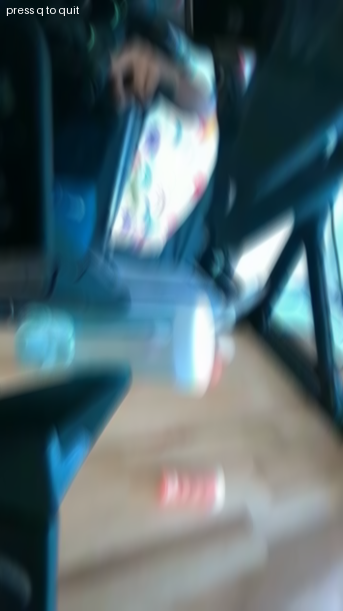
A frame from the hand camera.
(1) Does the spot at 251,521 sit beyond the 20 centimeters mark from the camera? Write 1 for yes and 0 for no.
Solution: 1
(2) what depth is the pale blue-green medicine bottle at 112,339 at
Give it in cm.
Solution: About 9.3 centimeters.
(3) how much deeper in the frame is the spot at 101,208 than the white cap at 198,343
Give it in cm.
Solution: About 195.1 centimeters.
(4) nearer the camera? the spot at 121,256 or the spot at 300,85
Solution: The spot at 300,85.
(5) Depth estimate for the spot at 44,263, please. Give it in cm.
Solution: About 4.2 centimeters.
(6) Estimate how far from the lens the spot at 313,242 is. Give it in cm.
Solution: About 53.2 centimeters.
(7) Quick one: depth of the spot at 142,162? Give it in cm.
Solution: About 196.9 centimeters.
